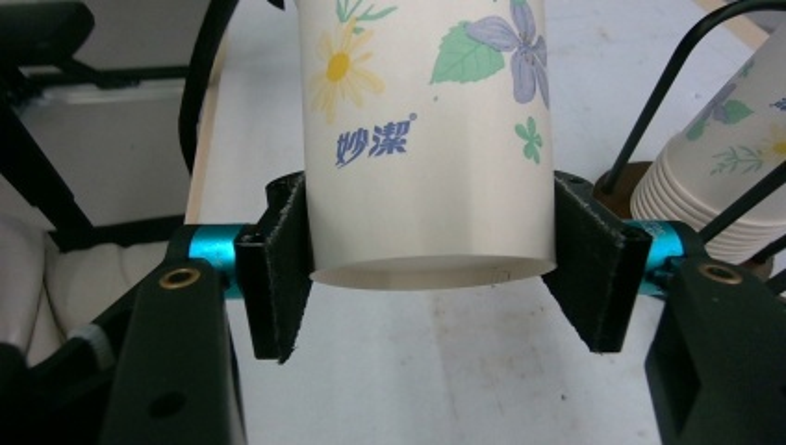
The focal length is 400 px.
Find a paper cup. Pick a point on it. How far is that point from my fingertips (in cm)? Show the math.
Where the fingertips would meet: pixel (424, 245), depth ~ 11.2 cm
Paper cup: pixel (429, 171), depth ~ 7.8 cm
Forward = object depth - fingertip depth = 7.8 - 11.2 = -3.4 cm
Right of the fingertips ~ -0.2 cm
Down from the fingertips ~ -1.6 cm
Straight-line distance = sqrt(forward**2 + right**2 + down**2) = sqrt((-3.4)**2 + (-0.2)**2 + (-1.6)**2) = 3.8 cm
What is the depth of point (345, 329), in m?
0.23
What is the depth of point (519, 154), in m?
0.08
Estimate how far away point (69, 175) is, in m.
1.08
